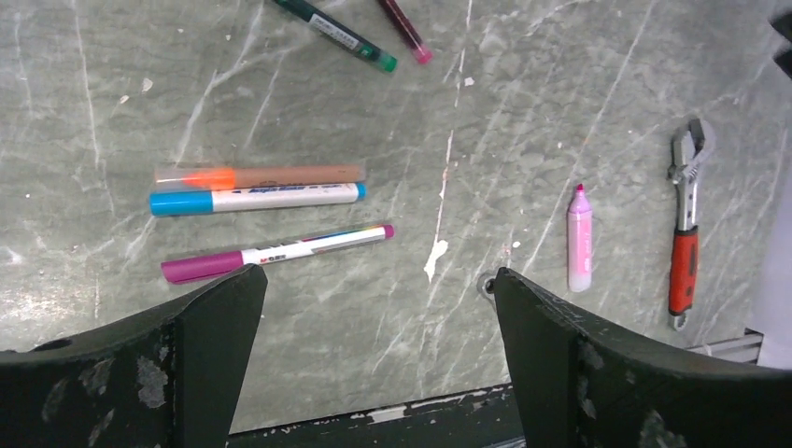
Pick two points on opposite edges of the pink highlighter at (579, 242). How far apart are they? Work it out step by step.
Actual size ≈ 10.3 cm
Endpoints: (579, 184), (579, 291)
Size in pixels = 291 - 184 = 107 px
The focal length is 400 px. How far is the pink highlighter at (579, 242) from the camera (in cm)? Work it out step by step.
Depth = focal length * actual size / size in pixels = 400 * 10.3 / 107 = 38.5 cm
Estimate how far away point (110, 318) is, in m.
0.218
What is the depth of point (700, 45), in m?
0.422
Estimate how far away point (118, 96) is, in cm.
20.0
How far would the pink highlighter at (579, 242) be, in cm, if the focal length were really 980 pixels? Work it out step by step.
Depth = focal length * actual size / size in pixels = 980 * 10.3 / 107 = 94.3 cm
